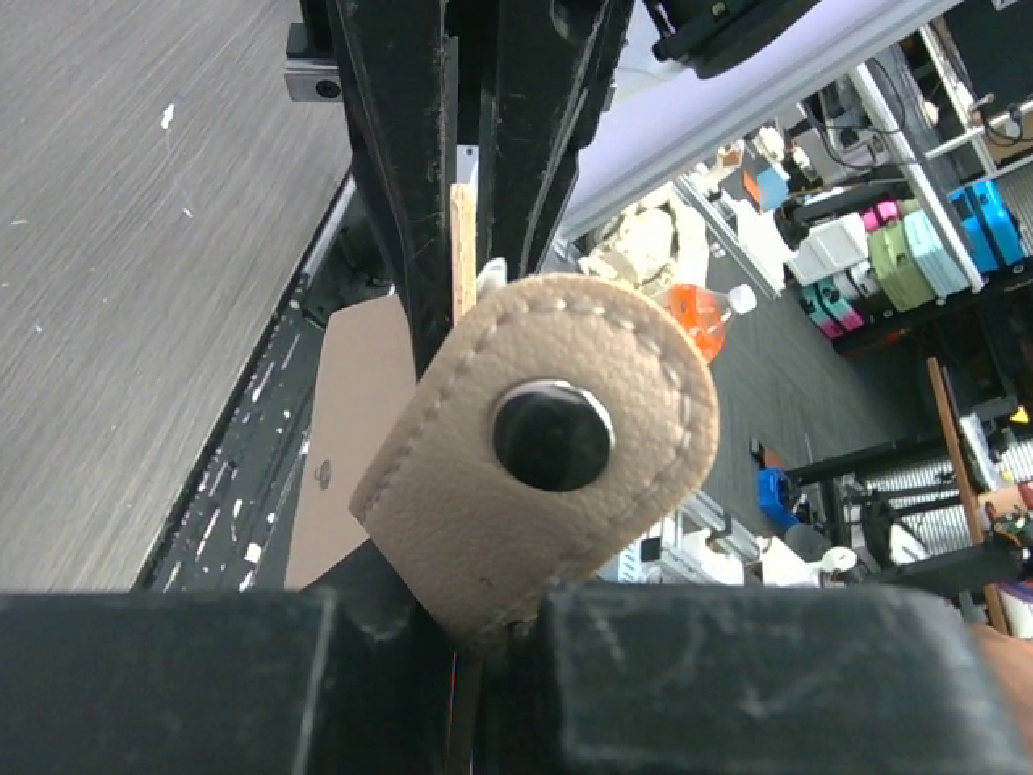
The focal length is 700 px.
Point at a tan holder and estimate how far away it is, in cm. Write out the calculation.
Pixel: (478, 536)
Edge pixels: (387, 559), (675, 325)
Apparent span = √((675 − 387)² + (559 − 325)²) = 371 px
True span ≈ 3.9 cm
Depth = focal length × true span / apparent span = 700 × 3.9 / 371 = 7.4 cm
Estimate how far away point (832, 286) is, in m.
4.53
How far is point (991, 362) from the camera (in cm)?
450.1
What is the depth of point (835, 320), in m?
4.67
